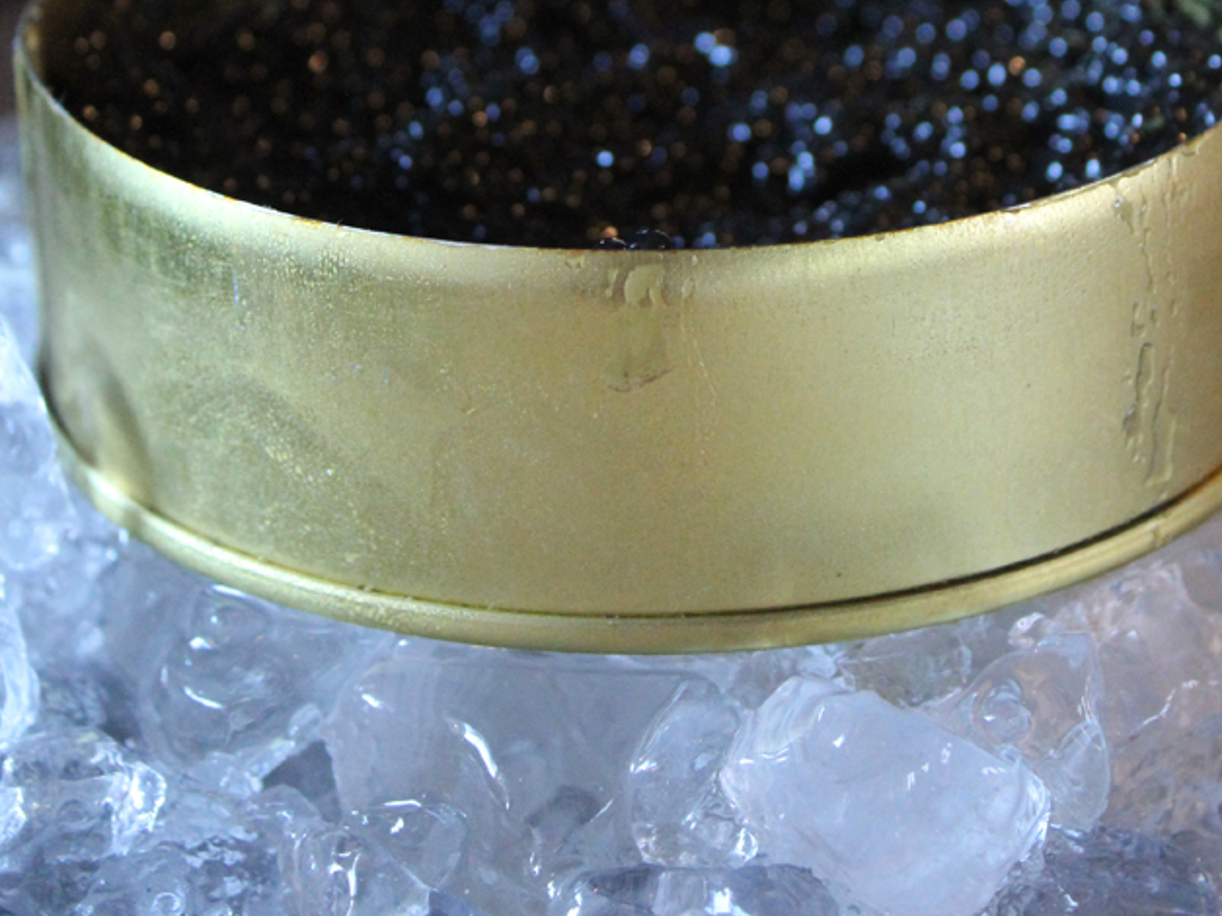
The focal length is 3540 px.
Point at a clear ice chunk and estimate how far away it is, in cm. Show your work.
Pixel: (881, 801)
Endpoints: (739, 737), (1016, 862)
Size in pixels = √((1016 − 739)² + (862 − 737)²) = 304 px
Real size ≈ 2.1 cm
Depth = focal length × real size / size in pixels = 3540 × 2.1 / 304 = 24.5 cm
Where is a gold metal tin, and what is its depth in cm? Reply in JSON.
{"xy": [659, 359], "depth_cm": 23.7}
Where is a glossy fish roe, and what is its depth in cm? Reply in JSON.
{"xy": [663, 59], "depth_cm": 29.5}
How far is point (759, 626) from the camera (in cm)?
24.2
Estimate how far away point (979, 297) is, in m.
0.241
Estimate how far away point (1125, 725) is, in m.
0.250
